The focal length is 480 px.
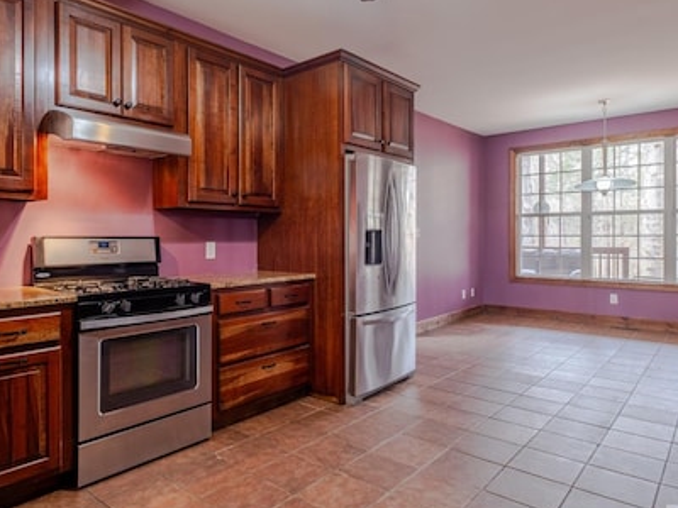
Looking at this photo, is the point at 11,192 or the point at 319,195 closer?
the point at 11,192

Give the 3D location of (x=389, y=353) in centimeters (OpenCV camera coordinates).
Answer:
(36, 73, 367)

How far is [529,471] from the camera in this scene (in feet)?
8.23

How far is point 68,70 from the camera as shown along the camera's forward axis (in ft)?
7.73

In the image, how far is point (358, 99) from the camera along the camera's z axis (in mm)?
3473

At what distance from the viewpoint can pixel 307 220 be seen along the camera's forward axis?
3.48 m

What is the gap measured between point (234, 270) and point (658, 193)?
524 cm

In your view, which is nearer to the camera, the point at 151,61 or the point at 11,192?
the point at 11,192

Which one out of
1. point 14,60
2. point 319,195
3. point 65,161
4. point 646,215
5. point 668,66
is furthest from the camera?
point 646,215

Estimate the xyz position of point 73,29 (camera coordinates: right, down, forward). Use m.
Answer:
(-1.37, -1.16, 2.37)

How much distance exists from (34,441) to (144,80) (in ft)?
6.37

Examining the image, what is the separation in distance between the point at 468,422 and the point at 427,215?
10.4 ft

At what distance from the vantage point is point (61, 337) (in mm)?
2090

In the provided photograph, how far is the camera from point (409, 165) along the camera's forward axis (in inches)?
153

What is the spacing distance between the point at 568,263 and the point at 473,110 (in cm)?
246

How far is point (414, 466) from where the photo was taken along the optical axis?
252cm

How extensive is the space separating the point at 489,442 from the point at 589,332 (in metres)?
3.67

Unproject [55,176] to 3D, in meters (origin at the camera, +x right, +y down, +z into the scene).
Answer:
(-1.60, -0.44, 2.59)

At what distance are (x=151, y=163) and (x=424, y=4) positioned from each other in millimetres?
2022

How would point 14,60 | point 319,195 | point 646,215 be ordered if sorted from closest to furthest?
point 14,60 < point 319,195 < point 646,215

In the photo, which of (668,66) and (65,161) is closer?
(65,161)

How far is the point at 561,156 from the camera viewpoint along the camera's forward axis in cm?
667

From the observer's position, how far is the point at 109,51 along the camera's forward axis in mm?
2513
